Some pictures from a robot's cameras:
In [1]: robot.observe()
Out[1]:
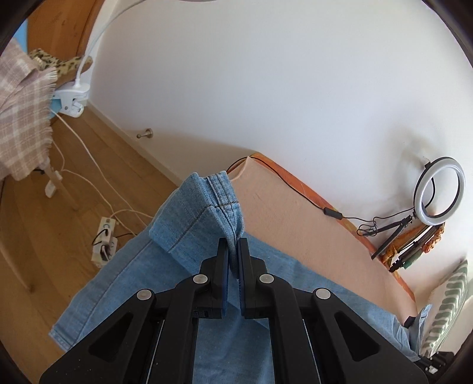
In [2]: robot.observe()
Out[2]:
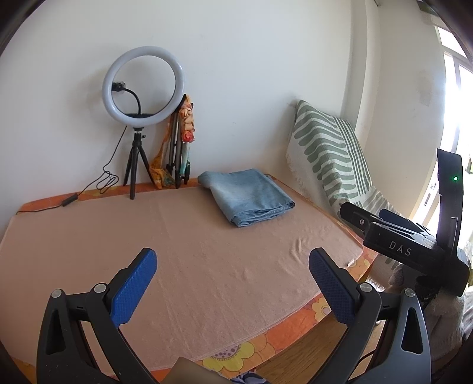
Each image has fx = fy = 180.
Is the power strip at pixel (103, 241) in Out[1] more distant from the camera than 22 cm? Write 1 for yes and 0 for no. 1
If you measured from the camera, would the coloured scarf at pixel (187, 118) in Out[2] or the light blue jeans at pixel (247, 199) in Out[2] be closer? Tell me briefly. The coloured scarf is the nearer one.
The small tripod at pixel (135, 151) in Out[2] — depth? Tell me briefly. It's roughly 48.5 cm from the lens.
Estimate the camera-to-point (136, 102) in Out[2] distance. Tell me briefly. Looks like 44.8 cm.
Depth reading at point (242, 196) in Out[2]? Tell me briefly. 57.1 cm or so.
